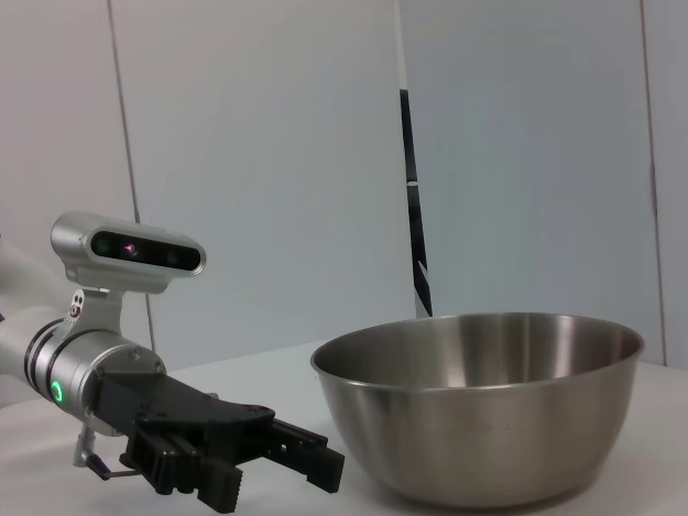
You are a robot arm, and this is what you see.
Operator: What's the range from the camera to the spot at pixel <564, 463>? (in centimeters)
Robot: About 38.3 centimeters from the camera.
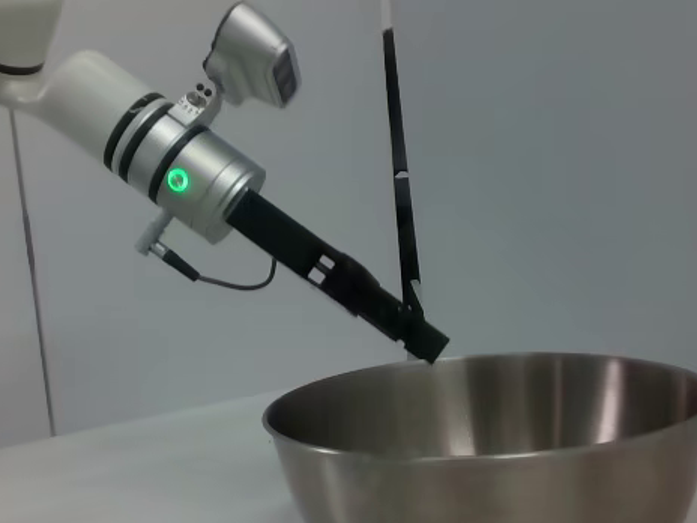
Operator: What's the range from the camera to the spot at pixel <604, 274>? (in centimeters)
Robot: About 78.4 centimeters from the camera.
